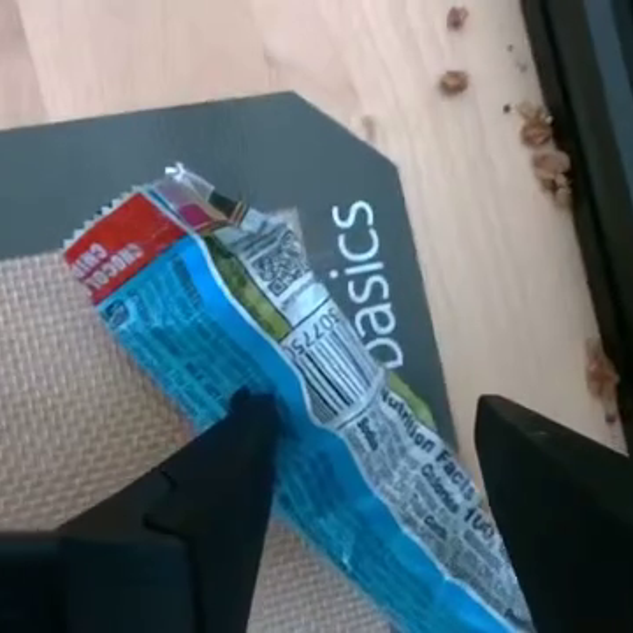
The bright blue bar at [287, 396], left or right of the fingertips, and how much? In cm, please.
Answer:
left: 1.6 cm
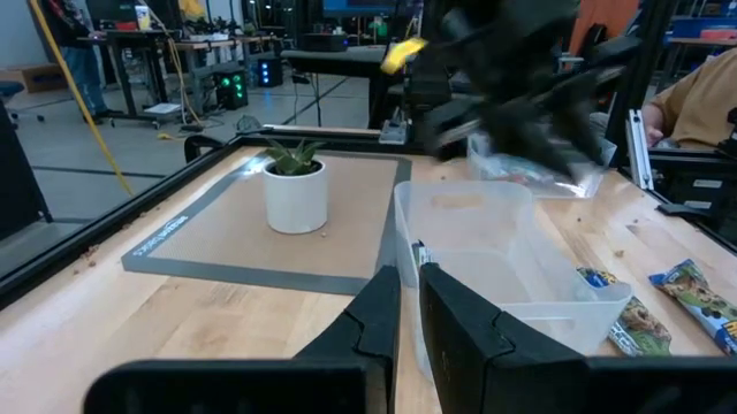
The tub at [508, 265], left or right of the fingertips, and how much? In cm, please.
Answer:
right: 13.6 cm
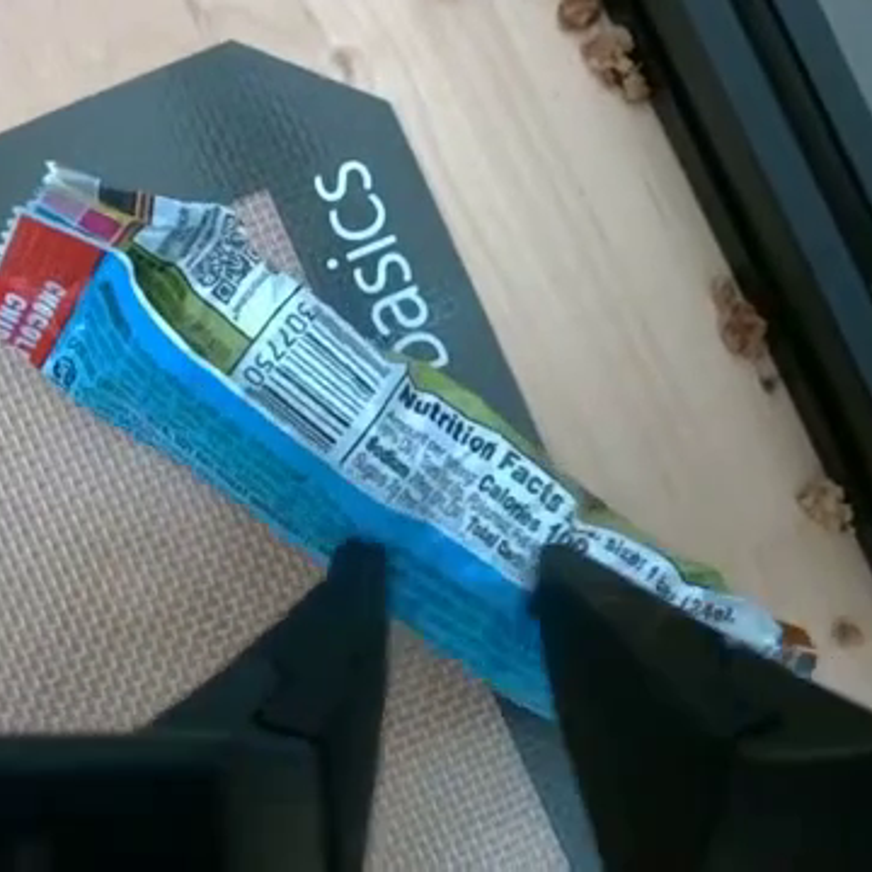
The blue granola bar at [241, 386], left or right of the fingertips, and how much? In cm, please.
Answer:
left: 2.9 cm
